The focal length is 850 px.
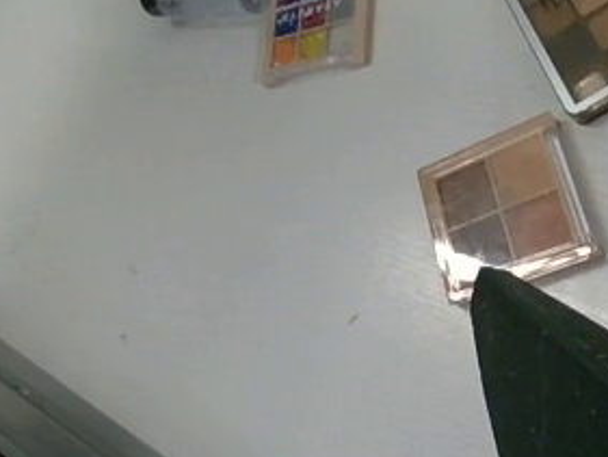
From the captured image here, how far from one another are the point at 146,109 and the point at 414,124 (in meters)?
0.207

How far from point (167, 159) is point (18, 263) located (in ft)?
0.494

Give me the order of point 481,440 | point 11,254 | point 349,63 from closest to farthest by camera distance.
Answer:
point 481,440
point 349,63
point 11,254

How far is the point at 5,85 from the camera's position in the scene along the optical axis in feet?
2.188

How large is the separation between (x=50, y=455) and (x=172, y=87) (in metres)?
0.242

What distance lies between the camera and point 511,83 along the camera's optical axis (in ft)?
1.297

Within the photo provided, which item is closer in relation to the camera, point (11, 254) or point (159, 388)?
point (159, 388)

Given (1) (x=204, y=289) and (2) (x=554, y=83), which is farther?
(1) (x=204, y=289)

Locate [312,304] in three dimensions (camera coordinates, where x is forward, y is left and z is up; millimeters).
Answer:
(432, -4, -37)

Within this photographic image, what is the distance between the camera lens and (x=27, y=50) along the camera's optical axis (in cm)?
66.1

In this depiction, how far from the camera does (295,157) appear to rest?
0.464m

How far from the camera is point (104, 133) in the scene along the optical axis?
572mm

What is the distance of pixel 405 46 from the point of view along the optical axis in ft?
1.437

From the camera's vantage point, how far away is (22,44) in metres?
0.670

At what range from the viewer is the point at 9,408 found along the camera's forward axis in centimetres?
56.2

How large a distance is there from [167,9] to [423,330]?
0.270m

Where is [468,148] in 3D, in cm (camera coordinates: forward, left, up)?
(39.4, -7.5, 3.7)

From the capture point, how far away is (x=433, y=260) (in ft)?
1.302

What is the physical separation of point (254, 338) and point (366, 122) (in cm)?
12.7

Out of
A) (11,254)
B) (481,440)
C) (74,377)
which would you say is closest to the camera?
(481,440)

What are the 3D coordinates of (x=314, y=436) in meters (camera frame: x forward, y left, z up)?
(0.412, -0.004, -0.098)

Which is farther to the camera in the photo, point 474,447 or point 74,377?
point 74,377

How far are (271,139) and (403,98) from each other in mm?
85
